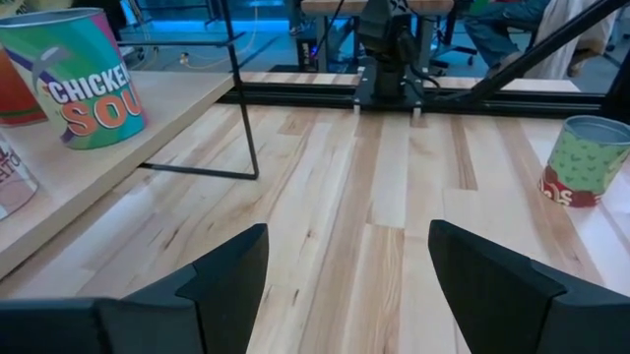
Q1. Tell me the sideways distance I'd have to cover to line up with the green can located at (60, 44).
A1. My estimate is 17.2 cm to the left.

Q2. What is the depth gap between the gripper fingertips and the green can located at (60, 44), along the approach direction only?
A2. The green can located at (60, 44) is 11.7 cm ahead.

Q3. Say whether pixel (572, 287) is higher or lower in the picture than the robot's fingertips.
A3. In the picture, pixel (572, 287) appears lower than the robot's fingertips.

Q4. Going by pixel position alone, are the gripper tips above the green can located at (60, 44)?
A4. No.

